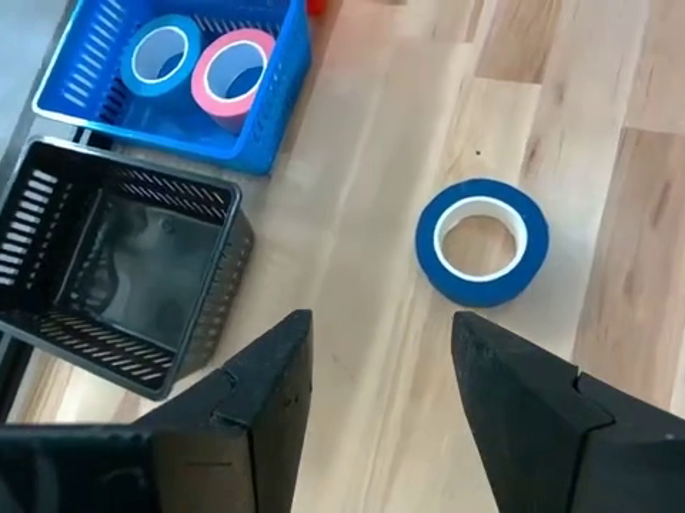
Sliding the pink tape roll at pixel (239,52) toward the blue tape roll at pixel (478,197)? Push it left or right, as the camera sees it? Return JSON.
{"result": "right"}

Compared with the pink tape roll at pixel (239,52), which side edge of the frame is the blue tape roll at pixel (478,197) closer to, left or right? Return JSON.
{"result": "right"}

